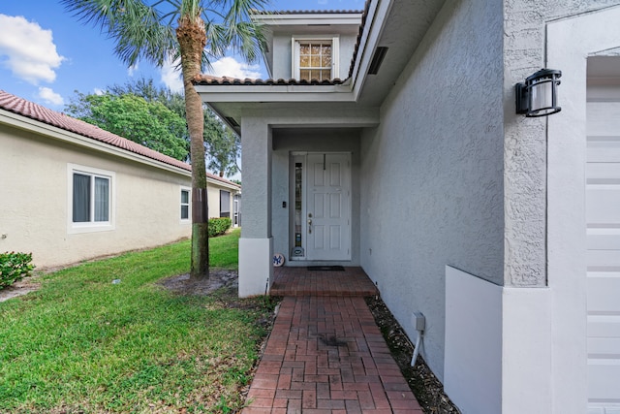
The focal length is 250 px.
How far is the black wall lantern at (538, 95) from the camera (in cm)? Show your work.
Edges: (541, 68), (541, 116)
Real size ≈ 27.8 cm
Size in the image = 116 − 68 = 48 px
Distance = focal length × real size / size in the image = 250 × 27.8 / 48 = 144.8 cm
